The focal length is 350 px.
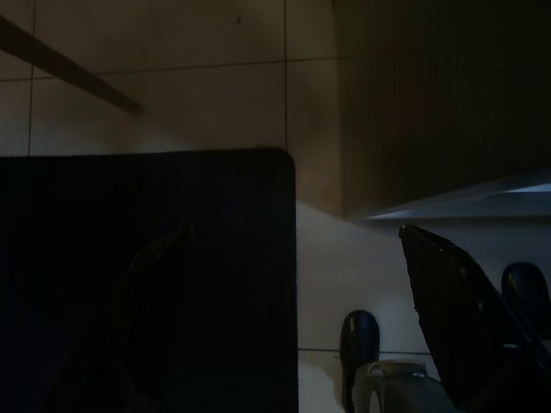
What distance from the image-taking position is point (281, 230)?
2.213 feet

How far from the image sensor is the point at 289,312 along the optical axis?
2.170 ft

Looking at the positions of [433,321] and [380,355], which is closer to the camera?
[433,321]

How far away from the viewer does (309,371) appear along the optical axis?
65.1 cm

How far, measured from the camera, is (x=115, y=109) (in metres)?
0.751

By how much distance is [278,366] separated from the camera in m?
0.657

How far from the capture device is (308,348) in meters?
0.653

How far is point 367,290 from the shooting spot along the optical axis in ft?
2.129

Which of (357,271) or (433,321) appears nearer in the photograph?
(433,321)

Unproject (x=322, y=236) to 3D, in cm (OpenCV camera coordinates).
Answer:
(9.1, 5.3, 66.6)

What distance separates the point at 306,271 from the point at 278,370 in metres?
0.197

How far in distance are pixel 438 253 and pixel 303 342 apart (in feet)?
2.030

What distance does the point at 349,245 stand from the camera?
0.659 m

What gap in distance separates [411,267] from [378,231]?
573 millimetres

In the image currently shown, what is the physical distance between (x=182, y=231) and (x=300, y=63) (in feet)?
2.191

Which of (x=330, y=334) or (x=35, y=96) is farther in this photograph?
(x=35, y=96)

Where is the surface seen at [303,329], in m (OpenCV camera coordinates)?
(0.053, 0.232, 0.656)
